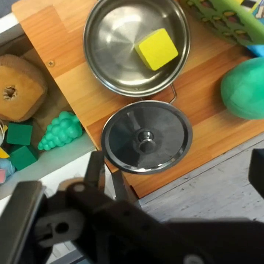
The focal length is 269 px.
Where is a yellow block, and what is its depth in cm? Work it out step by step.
Pixel: (157, 49)
Edges: (142, 59), (171, 40)
Span in pixels = sqrt((171 - 142)^2 + (59 - 40)^2) = 35 px
Actual span ≈ 3.2 cm
Distance from the camera = focal length * actual span / span in pixels = 269 * 3.2 / 35 = 24.6 cm
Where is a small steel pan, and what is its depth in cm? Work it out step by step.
Pixel: (116, 69)
Edges: (83, 48), (190, 48)
Span in pixels = 190 - 83 = 107 px
Actual span ≈ 10.2 cm
Distance from the camera = focal length * actual span / span in pixels = 269 * 10.2 / 107 = 25.6 cm
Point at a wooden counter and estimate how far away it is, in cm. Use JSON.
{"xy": [212, 142], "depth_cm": 31.7}
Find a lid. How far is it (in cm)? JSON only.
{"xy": [146, 137], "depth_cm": 29.3}
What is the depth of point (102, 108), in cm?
29.2
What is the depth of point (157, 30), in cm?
25.0
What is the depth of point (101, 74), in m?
0.269
